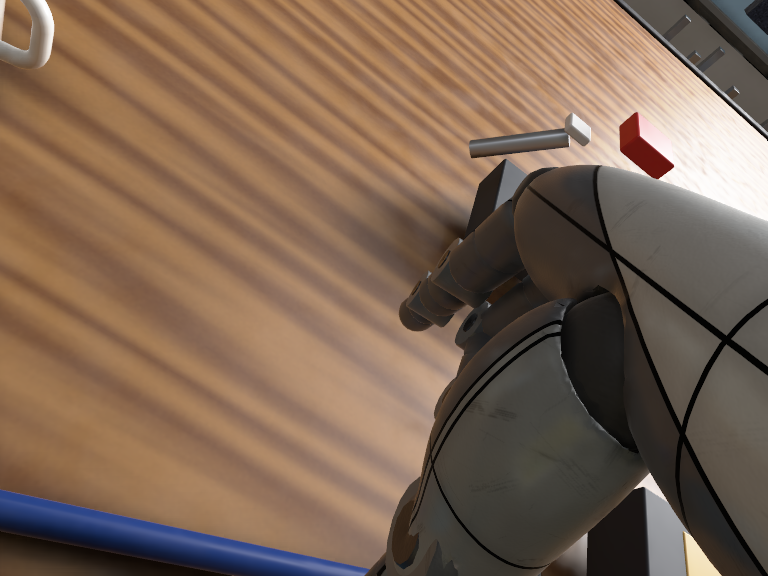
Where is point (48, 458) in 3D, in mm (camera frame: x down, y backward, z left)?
(81, -271, 160)

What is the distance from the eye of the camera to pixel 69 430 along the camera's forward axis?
282 mm

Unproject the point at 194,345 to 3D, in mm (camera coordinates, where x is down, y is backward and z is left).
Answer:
(34, -340, 113)

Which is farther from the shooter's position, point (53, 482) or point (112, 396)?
point (112, 396)

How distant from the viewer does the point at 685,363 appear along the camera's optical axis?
66mm

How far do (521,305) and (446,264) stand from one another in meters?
0.027

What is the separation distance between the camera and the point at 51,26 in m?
0.326

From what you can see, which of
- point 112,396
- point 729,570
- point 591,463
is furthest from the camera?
point 112,396

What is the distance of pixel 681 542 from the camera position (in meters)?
0.375

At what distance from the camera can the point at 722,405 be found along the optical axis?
2.37 inches

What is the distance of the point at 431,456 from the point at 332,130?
45.2cm

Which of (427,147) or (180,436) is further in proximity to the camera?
(427,147)

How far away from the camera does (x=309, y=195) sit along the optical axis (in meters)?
0.456

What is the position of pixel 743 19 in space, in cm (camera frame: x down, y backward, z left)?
(-139.2, -295.7, -186.4)

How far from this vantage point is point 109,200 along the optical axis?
1.175 feet

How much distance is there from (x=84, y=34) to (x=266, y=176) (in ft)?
0.536

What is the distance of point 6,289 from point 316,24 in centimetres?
41.9

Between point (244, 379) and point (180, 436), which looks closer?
point (180, 436)

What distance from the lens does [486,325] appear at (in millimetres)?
176

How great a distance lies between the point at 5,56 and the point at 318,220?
0.223 m

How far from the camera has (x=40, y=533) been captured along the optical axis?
244 millimetres

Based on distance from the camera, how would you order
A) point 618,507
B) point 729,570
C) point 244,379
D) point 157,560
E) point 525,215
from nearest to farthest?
point 729,570
point 525,215
point 157,560
point 244,379
point 618,507

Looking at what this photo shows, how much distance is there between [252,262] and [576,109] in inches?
25.51
